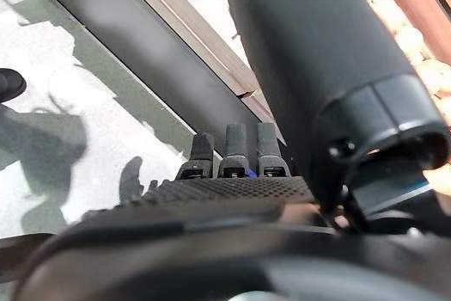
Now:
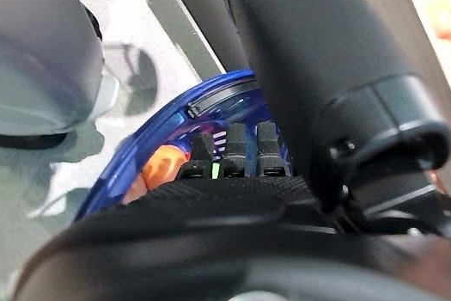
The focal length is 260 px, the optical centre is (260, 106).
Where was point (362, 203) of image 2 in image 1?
on the gripper
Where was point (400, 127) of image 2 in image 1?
on the gripper
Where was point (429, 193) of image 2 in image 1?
on the gripper
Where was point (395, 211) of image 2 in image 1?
on the gripper
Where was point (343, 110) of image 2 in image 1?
on the gripper
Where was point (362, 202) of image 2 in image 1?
on the gripper
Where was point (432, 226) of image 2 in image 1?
on the gripper
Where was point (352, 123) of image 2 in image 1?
on the gripper
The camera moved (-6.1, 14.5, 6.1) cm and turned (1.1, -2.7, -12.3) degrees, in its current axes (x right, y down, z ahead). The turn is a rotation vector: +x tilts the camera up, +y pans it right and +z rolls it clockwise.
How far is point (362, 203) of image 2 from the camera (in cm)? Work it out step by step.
In image 1: it moves with the camera, so can't triangulate
Depth ~ 5.6 cm
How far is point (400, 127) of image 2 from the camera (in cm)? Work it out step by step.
In image 1: it moves with the camera, so can't triangulate
Depth ~ 5.0 cm
